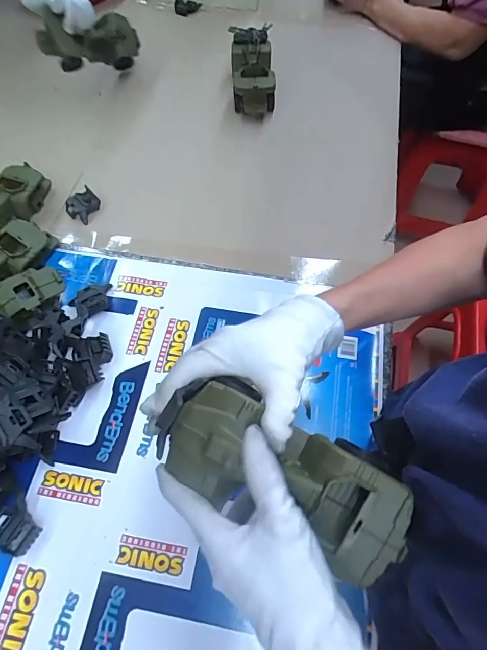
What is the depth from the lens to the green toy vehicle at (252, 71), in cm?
79.1
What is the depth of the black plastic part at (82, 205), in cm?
69.7
